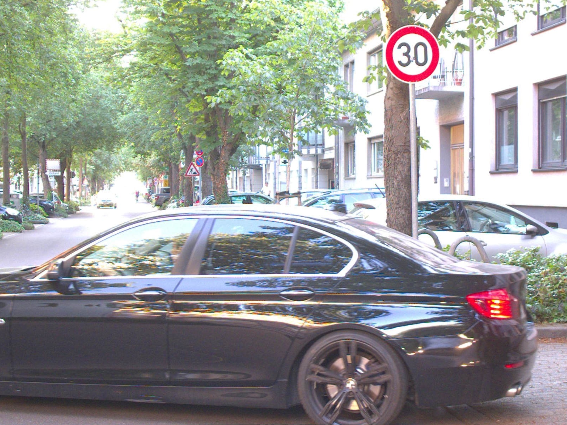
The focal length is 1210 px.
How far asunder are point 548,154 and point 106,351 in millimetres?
20378

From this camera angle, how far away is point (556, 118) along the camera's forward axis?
26763 mm

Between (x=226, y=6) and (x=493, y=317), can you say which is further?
(x=226, y=6)

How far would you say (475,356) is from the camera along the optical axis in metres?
7.29

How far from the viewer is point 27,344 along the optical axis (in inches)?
319

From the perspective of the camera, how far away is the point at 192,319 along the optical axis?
301 inches

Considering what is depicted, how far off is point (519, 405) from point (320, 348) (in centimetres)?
127

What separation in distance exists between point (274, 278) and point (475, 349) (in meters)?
1.85

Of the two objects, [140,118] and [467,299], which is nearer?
[467,299]

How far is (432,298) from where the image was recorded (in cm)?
756

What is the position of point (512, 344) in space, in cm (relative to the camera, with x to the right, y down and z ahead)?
(142, 81, 750)

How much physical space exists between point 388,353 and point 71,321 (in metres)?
2.08

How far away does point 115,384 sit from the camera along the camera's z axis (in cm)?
786

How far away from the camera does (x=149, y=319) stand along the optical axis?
779cm

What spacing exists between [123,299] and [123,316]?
0.11 meters

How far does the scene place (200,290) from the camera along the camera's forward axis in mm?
7829

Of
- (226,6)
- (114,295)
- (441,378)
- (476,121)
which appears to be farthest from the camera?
(226,6)

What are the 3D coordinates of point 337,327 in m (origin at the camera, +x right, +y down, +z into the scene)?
(0.34, 0.71, 7.51)

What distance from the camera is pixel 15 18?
105 feet

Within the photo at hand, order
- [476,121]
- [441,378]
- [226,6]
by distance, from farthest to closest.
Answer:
[226,6] > [476,121] > [441,378]

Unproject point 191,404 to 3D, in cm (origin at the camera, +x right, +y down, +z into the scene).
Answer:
(-59, 122, 777)

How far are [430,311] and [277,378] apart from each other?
3.45 ft

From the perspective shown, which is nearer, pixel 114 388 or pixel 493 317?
pixel 493 317
